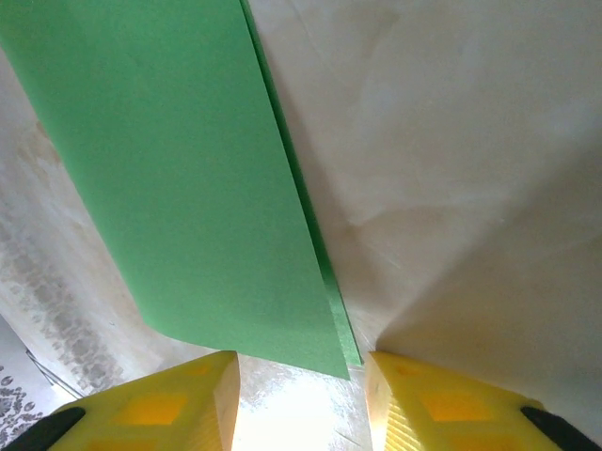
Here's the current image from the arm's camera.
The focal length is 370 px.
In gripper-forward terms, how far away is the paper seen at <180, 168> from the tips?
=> around 2.6 centimetres
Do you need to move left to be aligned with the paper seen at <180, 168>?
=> yes
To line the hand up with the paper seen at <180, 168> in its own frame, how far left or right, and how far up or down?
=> left by 3.2 centimetres, then up by 4.5 centimetres
